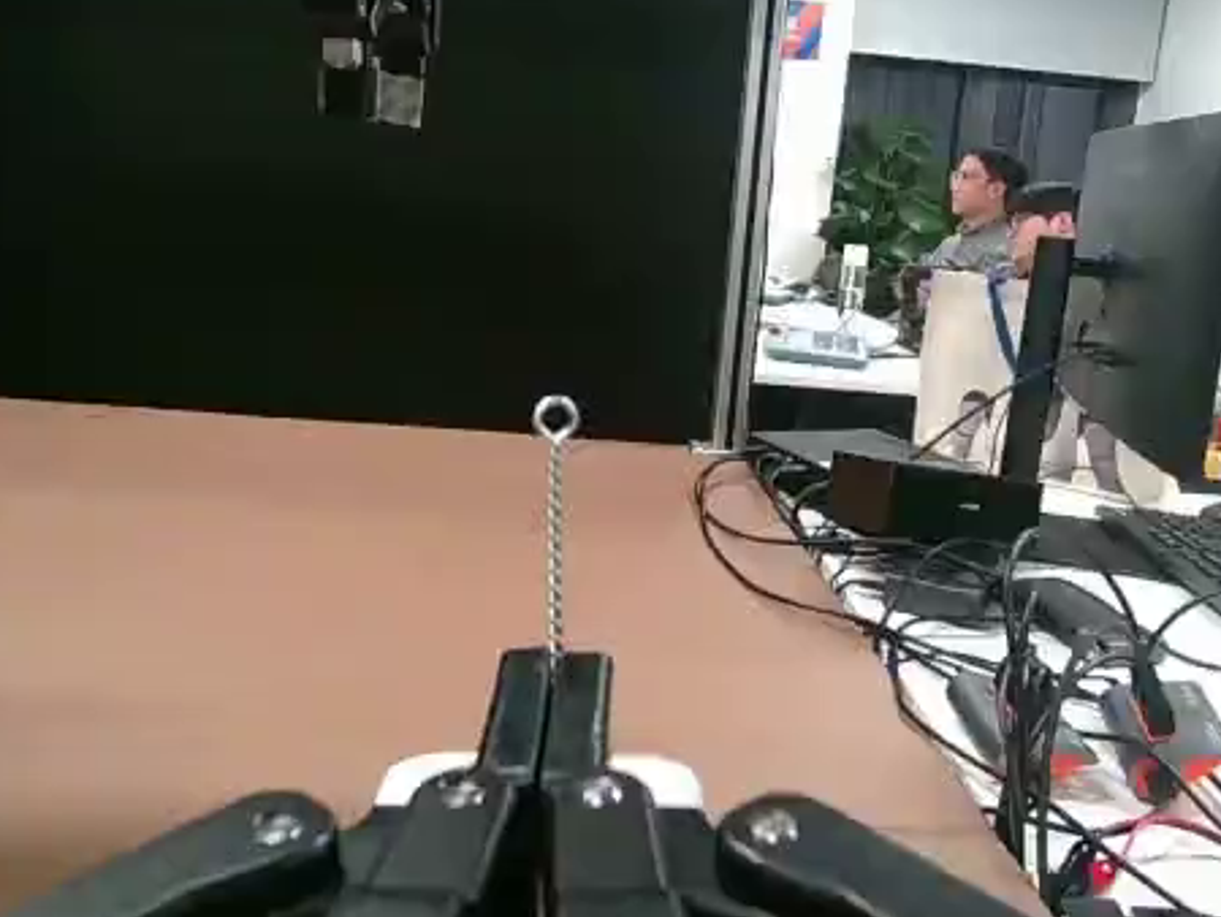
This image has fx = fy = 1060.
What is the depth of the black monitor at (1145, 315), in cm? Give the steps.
Real size ≈ 31.6 cm
Endpoints: (1124, 444), (1178, 121)
Size in pixels = √((1178 − 1124)² + (444 − 121)²) = 327 px
Distance = focal length × real size ÷ size in pixels = 1060 × 31.6 ÷ 327 = 102.4 cm
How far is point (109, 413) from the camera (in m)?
1.295
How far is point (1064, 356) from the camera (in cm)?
117.3
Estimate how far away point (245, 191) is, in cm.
130.7
